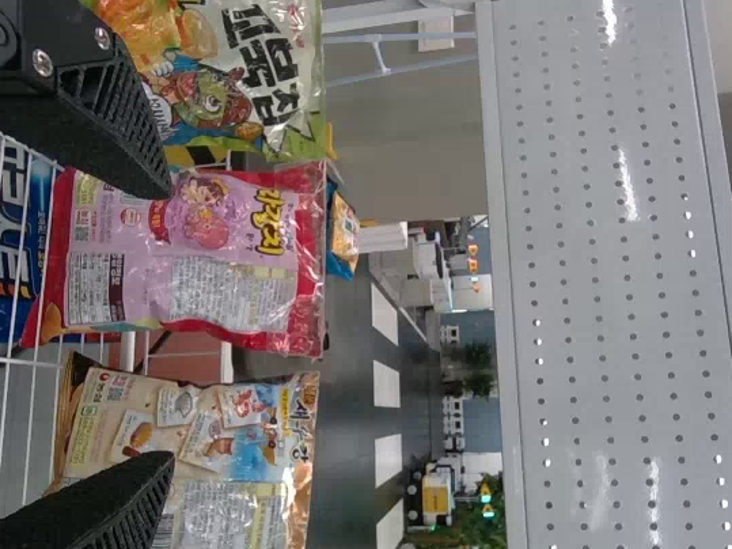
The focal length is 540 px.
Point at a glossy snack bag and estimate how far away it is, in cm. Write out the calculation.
Position in the image: (222, 258)
Edge pixels: (52, 244), (323, 260)
Apparent size = √((323 - 52)² + (260 - 244)²) = 271 px
Real size ≈ 22.0 cm
Distance from the camera = focal length × real size / apparent size = 540 × 22.0 / 271 = 43.8 cm
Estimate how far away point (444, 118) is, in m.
1.763
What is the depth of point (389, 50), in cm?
174.8
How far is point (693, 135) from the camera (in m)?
0.436
